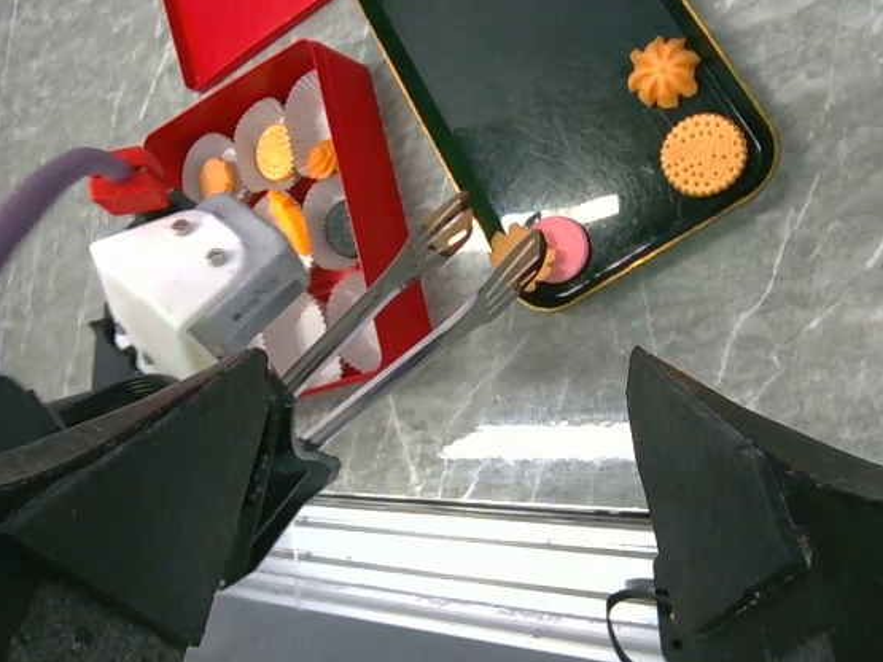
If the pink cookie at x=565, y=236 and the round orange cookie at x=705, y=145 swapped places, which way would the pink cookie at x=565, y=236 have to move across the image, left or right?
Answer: Right
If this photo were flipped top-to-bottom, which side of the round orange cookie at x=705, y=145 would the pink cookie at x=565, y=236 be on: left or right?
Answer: Left
